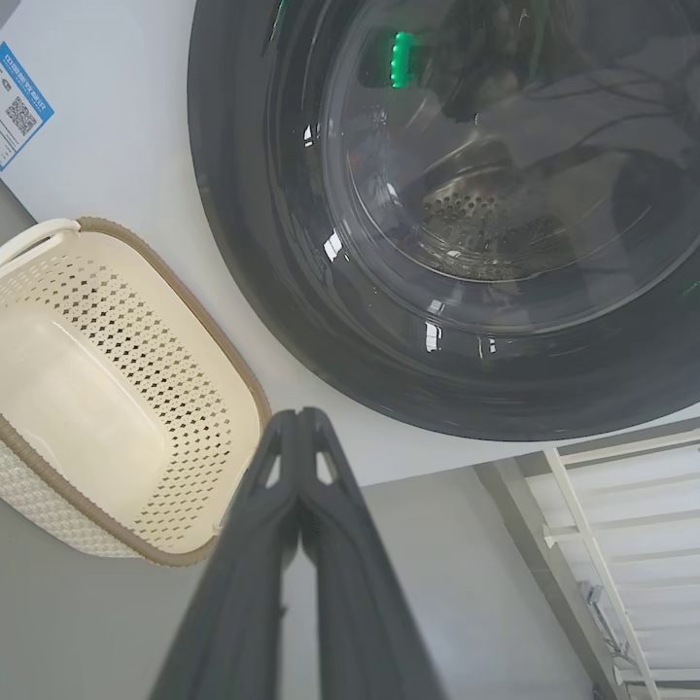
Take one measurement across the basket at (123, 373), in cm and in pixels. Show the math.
Real span ~ 23.2 cm
Opposite edges: (12, 505), (190, 295)
Span in pixels = sqrt((190 - 12)**2 + (505 - 295)**2) = 275 px
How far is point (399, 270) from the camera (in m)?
0.406
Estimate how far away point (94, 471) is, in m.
0.464
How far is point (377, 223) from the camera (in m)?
0.390
